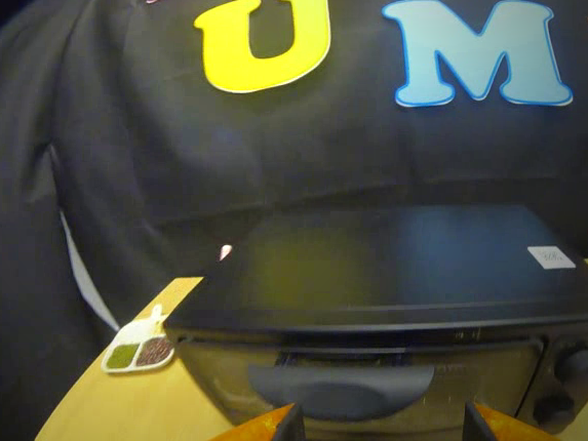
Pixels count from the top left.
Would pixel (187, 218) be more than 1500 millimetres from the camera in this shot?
Nope.
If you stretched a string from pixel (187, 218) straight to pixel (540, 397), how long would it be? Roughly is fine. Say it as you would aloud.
Seven hundred thirty millimetres.
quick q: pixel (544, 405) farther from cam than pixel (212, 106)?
Nope.
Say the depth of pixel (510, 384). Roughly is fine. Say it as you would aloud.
One hundred fifty-two millimetres.
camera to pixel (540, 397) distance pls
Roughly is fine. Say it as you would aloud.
One hundred forty-nine millimetres.
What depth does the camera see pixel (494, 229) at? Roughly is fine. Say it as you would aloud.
Two hundred sixty-two millimetres.
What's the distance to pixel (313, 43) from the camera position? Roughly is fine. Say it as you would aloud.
Five hundred sixty-three millimetres.
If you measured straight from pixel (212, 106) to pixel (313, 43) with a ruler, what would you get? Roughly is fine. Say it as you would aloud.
Two hundred forty-three millimetres.
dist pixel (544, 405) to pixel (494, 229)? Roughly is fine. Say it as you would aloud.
One hundred eighty-six millimetres.
